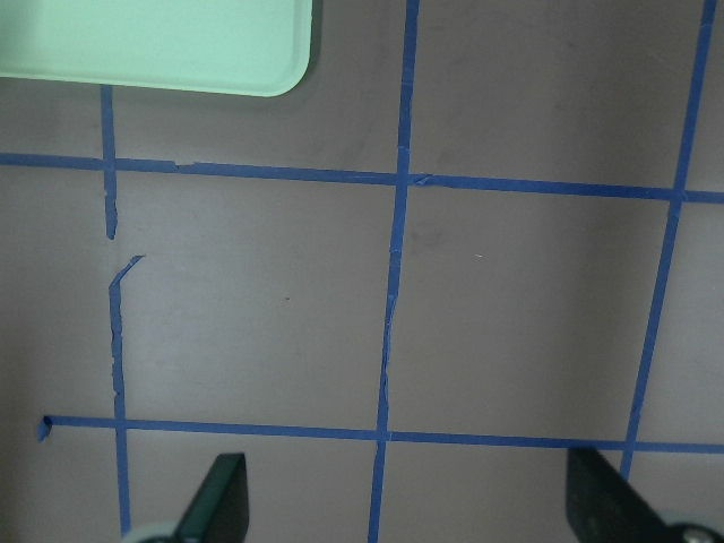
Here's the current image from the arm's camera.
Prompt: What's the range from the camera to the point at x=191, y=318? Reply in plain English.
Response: 46.3cm or so.

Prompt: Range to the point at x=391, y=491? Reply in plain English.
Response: The depth is 50.5cm.

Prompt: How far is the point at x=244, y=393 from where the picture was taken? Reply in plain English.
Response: The camera is 47.9cm from the point at x=244, y=393.

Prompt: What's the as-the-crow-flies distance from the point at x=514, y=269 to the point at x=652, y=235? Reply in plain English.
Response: Roughly 12.2cm.

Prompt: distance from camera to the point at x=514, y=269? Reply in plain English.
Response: Approximately 45.8cm.

